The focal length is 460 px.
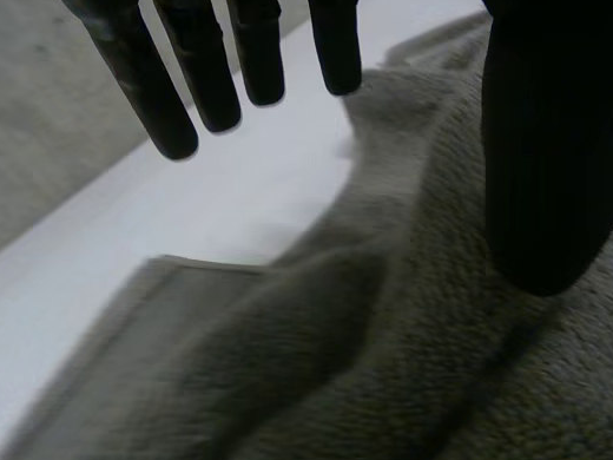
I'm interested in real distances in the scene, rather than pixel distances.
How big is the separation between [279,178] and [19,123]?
33.6cm

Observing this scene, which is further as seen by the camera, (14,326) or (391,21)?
(391,21)

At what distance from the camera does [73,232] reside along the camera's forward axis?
1.618 feet

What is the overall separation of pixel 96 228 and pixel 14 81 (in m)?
0.206

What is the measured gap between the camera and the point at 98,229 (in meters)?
0.479

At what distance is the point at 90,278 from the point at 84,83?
289 millimetres

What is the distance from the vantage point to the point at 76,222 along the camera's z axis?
512 millimetres

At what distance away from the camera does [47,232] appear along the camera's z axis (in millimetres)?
519

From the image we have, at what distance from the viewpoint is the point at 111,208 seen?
503mm

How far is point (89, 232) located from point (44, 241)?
0.065 m

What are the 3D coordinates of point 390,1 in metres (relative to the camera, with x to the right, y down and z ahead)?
(0.134, -0.362, 0.713)

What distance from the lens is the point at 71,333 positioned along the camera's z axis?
0.361m

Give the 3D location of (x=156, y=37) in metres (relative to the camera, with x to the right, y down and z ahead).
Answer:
(-0.199, -0.256, 0.617)

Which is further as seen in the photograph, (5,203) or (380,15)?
(380,15)

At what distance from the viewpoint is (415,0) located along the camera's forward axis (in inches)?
26.87

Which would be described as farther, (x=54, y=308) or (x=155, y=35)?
(x=155, y=35)

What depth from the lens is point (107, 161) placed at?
0.605m
